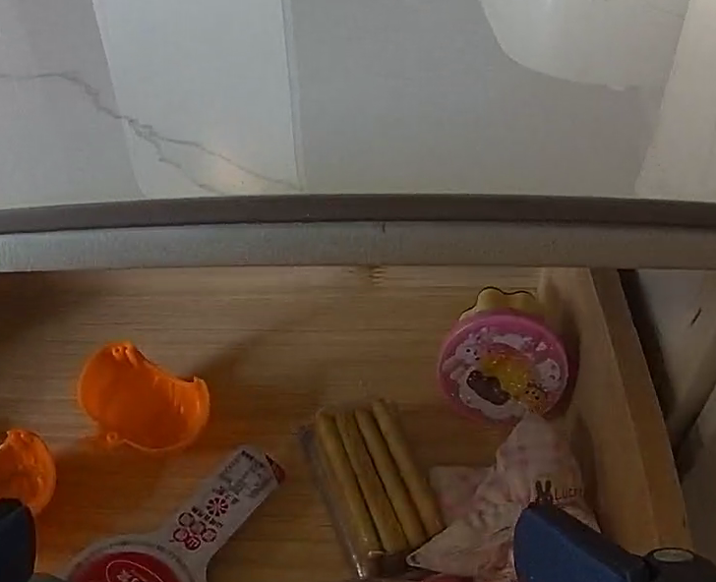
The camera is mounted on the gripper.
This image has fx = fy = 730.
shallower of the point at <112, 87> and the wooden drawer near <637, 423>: The point at <112, 87>
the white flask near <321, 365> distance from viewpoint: Not in frame
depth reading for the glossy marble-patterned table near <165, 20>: 223 mm
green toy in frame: No
